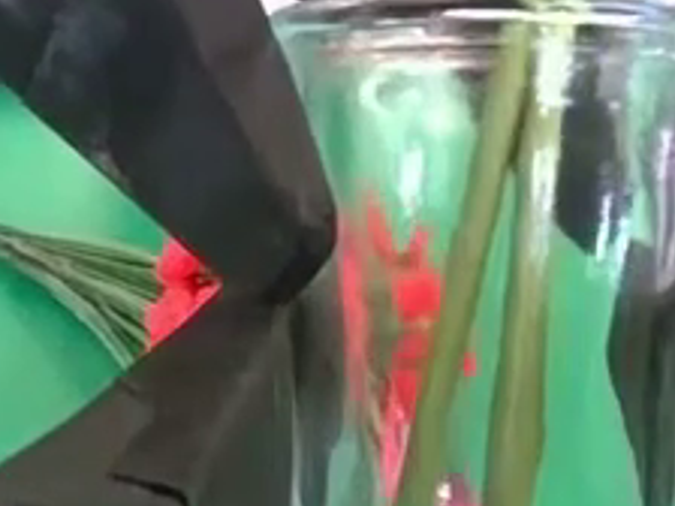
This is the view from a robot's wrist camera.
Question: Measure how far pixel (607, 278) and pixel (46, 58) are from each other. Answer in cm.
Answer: approx. 6.1 centimeters

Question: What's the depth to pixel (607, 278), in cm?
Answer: approx. 9.0 centimeters

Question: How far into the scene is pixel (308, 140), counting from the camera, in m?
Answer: approx. 0.092 meters

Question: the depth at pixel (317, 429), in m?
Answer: approx. 0.096 meters

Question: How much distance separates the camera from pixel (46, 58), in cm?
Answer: approx. 10.1 centimeters

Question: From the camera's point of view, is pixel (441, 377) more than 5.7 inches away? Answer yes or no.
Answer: no

